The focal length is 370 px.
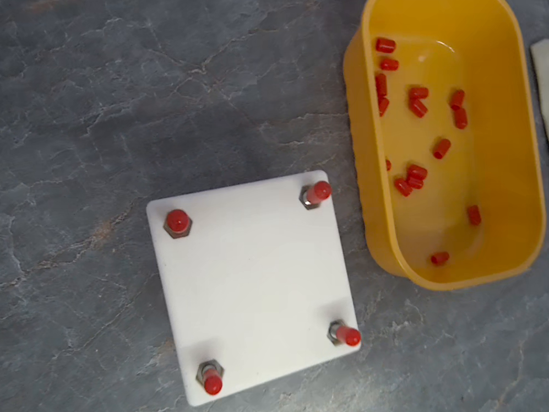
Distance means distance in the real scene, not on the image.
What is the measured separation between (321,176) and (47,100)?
0.220 meters

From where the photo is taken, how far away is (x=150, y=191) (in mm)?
308

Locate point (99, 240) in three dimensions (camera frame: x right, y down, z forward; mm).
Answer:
(-136, 27, 293)

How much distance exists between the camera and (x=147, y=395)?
284mm

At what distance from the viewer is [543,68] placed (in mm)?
432

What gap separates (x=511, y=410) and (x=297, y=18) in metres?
0.434

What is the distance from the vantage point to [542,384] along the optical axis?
0.386 metres

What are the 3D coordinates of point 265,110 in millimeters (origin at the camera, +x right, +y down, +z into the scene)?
(-7, -77, 344)

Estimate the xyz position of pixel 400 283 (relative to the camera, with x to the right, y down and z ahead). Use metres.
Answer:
(0.124, 0.073, 0.356)

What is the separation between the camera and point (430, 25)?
379mm

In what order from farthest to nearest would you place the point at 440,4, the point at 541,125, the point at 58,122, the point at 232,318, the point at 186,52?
1. the point at 541,125
2. the point at 440,4
3. the point at 186,52
4. the point at 58,122
5. the point at 232,318

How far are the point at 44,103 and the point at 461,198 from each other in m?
0.384

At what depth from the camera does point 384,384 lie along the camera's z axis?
337 millimetres

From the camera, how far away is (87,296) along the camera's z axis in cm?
28.4

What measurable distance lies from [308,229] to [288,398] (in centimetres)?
17.1

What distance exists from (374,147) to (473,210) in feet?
0.520

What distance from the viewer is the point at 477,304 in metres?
0.377

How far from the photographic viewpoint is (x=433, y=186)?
378 millimetres

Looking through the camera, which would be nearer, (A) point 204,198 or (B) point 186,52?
(A) point 204,198

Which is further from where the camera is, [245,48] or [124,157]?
[245,48]

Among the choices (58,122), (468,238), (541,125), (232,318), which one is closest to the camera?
(232,318)

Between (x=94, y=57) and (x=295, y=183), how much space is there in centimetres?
20.2

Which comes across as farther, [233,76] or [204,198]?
[233,76]
